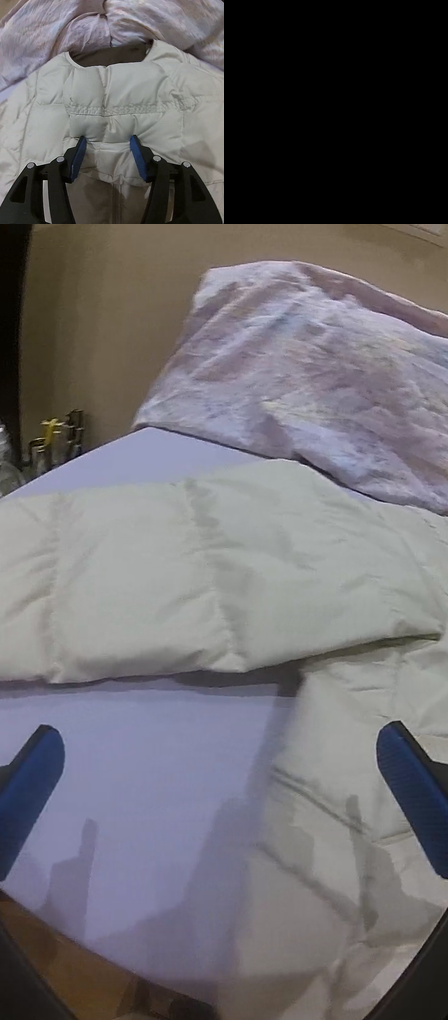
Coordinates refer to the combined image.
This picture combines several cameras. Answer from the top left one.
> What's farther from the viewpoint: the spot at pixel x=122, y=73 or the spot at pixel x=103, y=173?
The spot at pixel x=122, y=73
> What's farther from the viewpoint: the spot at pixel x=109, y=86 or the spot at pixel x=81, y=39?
The spot at pixel x=81, y=39
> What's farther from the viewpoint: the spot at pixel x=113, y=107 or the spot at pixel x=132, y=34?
The spot at pixel x=132, y=34
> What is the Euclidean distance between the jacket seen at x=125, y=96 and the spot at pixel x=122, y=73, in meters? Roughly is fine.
0.03 metres
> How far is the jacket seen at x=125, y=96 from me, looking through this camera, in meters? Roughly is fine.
0.11 metres
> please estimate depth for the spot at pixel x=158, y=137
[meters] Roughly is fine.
0.10 metres
